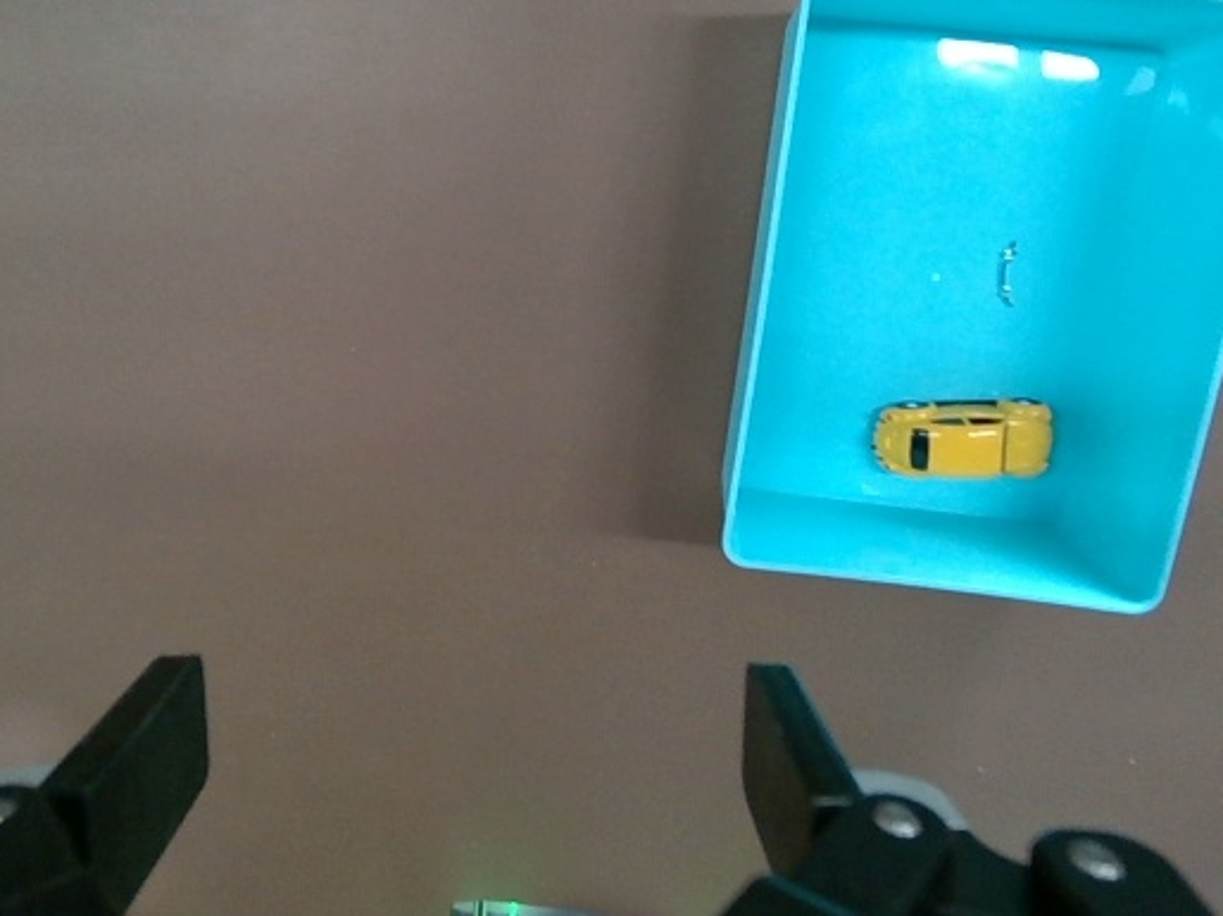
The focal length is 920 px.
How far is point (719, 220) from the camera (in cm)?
57.8
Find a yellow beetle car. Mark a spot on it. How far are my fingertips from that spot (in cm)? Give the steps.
Where the fingertips would meet: pixel (482, 683), depth ~ 16.4 cm
Yellow beetle car: pixel (926, 438), depth ~ 55.9 cm
Ahead = object depth - fingertip depth = 55.9 - 16.4 = 39.5 cm
Right of the fingertips ~ 24.4 cm
Down from the fingertips ~ -0.5 cm
Straight-line distance = sqrt(ahead**2 + right**2 + down**2) = sqrt(39.5**2 + 24.4**2 + (-0.5)**2) = 46.4 cm
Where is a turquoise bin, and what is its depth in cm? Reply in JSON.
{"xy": [1079, 132], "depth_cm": 54.9}
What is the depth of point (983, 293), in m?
0.573
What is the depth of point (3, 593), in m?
0.673
